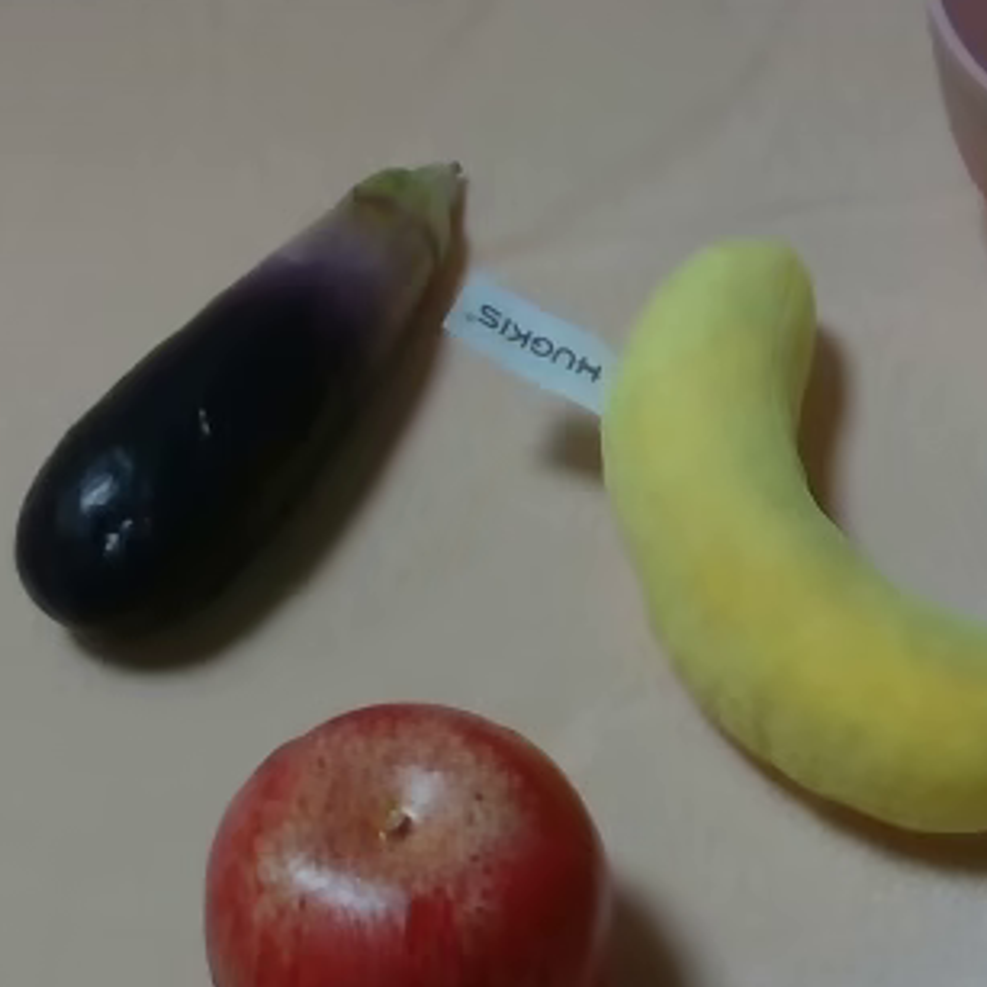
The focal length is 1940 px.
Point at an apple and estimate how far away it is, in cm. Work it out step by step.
Pixel: (406, 911)
Edges: (207, 929), (606, 929)
Span in pixels = 606 - 207 = 399 px
Physical span ~ 6.9 cm
Distance from the camera = focal length * physical span / span in pixels = 1940 * 6.9 / 399 = 33.5 cm
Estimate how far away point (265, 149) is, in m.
0.526
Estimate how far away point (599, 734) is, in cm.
42.8
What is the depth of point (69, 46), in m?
0.554
